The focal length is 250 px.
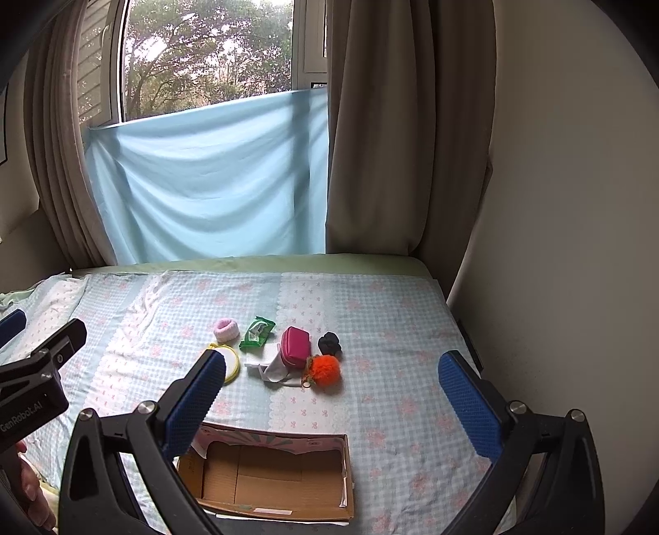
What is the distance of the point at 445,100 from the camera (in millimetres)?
601

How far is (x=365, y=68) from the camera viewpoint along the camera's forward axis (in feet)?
1.782

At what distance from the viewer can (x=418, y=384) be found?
0.559 meters

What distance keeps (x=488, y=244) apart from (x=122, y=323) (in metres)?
1.322

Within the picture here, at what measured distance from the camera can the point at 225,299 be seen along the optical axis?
76.9 centimetres

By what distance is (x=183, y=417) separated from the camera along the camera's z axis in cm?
7.0

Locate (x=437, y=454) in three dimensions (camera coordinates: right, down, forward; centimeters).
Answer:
(23.3, 37.5, 41.6)

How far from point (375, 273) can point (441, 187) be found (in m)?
0.397

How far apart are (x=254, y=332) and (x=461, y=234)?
2.646 feet

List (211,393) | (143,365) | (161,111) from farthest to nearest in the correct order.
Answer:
(161,111)
(143,365)
(211,393)

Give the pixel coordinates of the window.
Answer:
(206, 53)

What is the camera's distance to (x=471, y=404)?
0.079 m

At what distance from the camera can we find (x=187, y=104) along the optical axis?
2.373ft

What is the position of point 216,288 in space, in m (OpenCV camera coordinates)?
(-0.389, 0.022, 0.803)

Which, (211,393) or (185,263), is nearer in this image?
(211,393)

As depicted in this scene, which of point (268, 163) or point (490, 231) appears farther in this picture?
point (268, 163)

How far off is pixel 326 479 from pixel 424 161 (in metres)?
0.919

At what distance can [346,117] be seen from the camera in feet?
2.145
